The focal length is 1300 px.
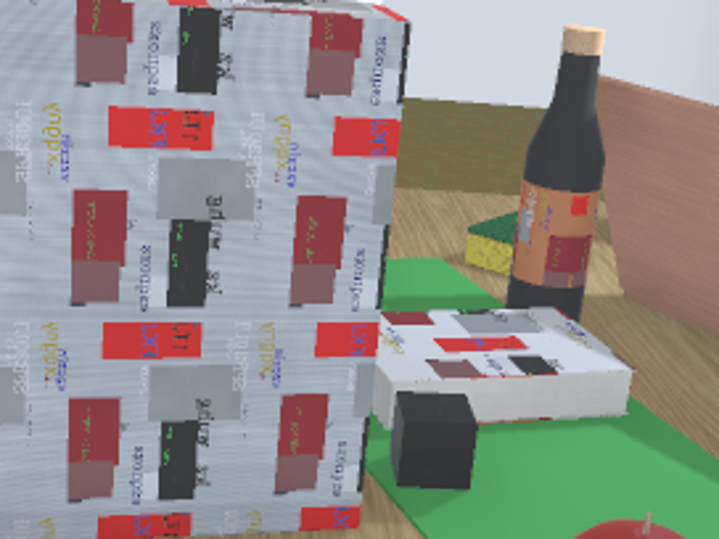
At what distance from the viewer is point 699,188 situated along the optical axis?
3.167 feet

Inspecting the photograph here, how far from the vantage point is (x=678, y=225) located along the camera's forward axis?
39.67 inches

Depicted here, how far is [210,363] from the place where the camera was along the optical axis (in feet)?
2.101

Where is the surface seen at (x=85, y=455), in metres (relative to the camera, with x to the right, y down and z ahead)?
(-0.134, 0.092, 0.640)

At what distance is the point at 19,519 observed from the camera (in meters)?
0.643

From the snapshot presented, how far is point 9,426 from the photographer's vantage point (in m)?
0.626

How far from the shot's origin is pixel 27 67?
0.575 metres

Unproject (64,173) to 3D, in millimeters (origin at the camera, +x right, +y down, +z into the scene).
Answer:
(-133, -43, 593)

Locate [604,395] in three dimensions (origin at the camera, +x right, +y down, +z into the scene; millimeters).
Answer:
(162, 83, 854)

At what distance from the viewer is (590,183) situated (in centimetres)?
96.3

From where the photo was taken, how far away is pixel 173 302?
2.052ft

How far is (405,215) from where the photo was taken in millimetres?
1299
